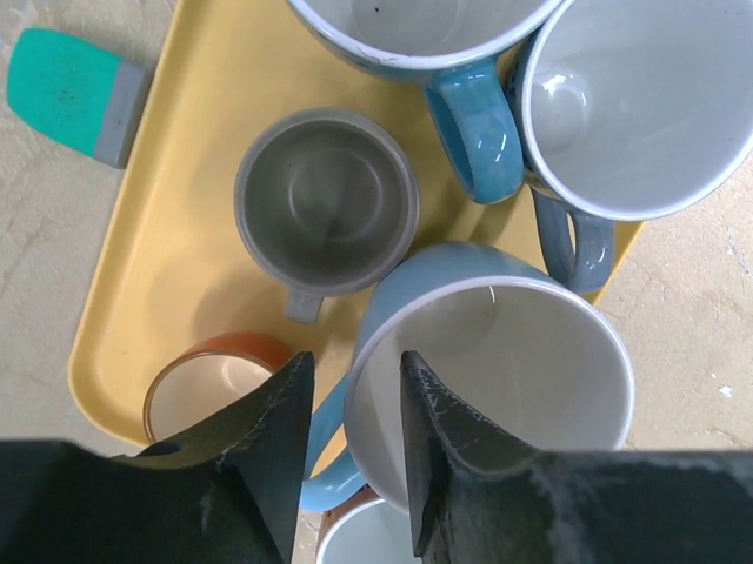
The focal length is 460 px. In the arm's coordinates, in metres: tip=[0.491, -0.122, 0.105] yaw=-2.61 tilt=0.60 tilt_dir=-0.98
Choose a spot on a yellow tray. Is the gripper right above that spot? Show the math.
Yellow tray: at (179, 282)
Going straight down, the gripper lands at: (357, 362)
Error right in the image ~ -0.093 m
Error up in the image ~ 0.007 m
Image right, in the arm's axes = (cos(yaw), sin(yaw)) = (cos(-2.61), sin(-2.61)) = (-0.862, -0.507)
Image up, in the arm's axes = (-sin(yaw), cos(yaw)) = (0.507, -0.862)
Move = error right * image right + error up * image up = -0.093 * (-0.862, -0.507) + 0.007 * (0.507, -0.862) = (0.084, 0.041) m
Target = tip + move = (0.491, -0.122) + (0.084, 0.041) = (0.575, -0.081) m
Length of the move = sqrt(0.084**2 + 0.041**2) = 0.093 m
Lined up (within 0.02 m)? 0.093 >= 0.02, so no
